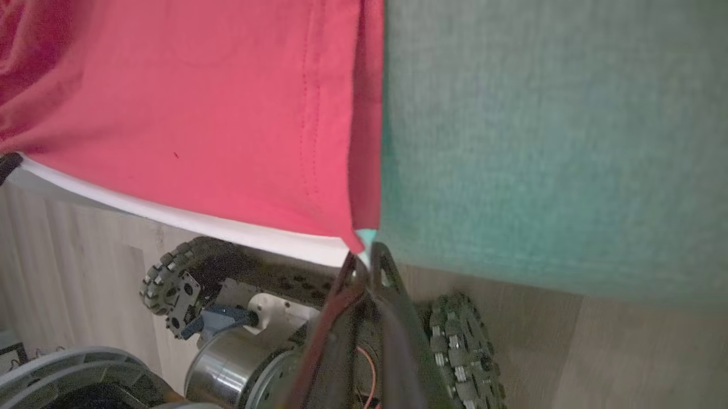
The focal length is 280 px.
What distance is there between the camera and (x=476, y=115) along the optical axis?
116 mm

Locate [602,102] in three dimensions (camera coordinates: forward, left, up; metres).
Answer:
(0.098, -0.086, 0.045)

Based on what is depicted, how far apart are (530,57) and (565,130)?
0.031 meters

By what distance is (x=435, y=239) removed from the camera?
14.3 centimetres

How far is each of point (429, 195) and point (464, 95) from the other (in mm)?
45

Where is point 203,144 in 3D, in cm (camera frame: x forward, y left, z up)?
(15.3, 8.9, 4.6)

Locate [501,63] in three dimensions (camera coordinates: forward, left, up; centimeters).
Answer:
(10.7, -5.3, 6.4)

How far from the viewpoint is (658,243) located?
10.4cm

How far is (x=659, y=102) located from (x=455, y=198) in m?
0.077

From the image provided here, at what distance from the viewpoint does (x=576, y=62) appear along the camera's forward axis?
0.097 meters

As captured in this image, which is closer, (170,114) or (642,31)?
(642,31)

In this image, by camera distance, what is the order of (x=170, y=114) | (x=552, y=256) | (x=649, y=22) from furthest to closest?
(x=170, y=114)
(x=552, y=256)
(x=649, y=22)

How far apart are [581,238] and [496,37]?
3.47 inches

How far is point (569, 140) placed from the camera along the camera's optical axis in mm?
106

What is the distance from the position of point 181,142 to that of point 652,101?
0.213 m

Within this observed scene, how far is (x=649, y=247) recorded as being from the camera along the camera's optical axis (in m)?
0.105

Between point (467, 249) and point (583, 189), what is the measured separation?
2.09 inches

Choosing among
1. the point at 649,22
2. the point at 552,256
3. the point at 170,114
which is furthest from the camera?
the point at 170,114

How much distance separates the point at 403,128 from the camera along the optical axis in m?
0.128

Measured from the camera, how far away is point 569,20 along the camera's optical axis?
9.5cm

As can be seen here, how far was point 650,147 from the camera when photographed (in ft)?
0.314
